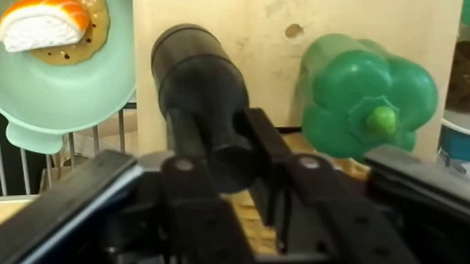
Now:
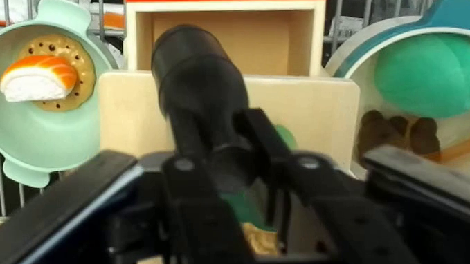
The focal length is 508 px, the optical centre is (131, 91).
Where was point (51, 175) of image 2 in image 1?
[65, 137]
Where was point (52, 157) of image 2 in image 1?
[64, 117]
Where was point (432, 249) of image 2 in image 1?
on the gripper
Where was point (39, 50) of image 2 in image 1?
out of view
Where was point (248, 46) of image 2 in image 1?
out of view
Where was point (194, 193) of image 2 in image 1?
on the gripper
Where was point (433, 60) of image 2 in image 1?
out of view
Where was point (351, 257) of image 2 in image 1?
on the gripper
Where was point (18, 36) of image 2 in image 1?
out of view
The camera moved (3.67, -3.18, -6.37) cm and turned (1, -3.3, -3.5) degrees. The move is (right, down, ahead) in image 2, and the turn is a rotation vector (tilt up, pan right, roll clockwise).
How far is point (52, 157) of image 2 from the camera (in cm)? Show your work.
In image 1: (64, 117)
Lens distortion: small
Without the rotation = (64, 117) rotated by (-1, 3.3, 3.5) degrees = (92, 122)
Disparity in x = 92 - 52 = 40 px
Pixels from centre = 92 - 131 = -39 px
Depth = (focal length * move right - pixels from centre * move ahead) / disparity = (508 * 3.67 - (-39) * (-6.37)) / 40 = (1864.36 - 248.43) / 40 = 1615.93 / 40 = 40.4 cm
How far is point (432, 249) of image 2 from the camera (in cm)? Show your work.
In image 1: it moves with the camera, so can't triangulate
Depth by eye: about 11.1 cm
